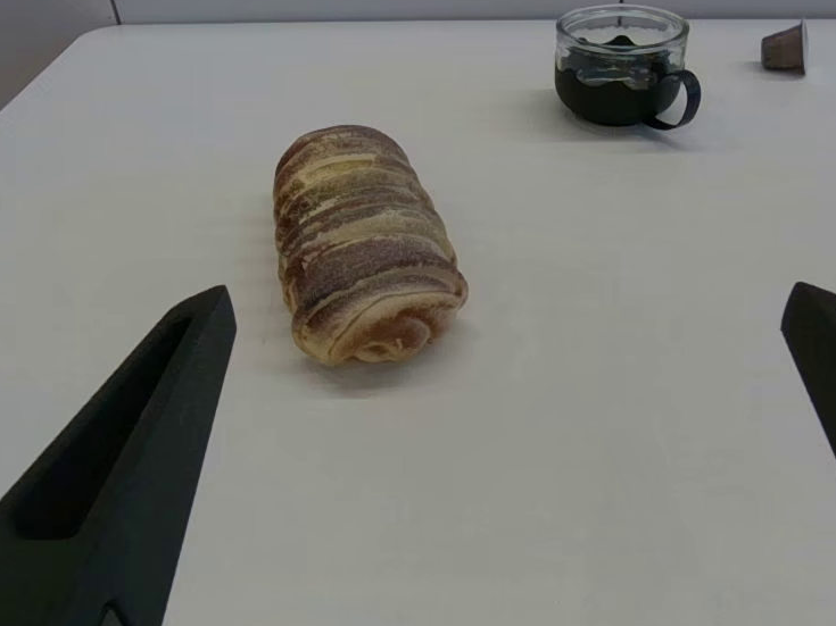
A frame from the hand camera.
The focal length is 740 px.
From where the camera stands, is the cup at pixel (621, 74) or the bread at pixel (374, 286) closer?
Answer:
the bread
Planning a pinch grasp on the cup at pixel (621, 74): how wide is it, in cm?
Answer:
7.2 cm
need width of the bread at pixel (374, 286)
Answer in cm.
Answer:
6.7 cm
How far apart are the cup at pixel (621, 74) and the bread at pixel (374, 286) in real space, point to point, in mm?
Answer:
230 mm
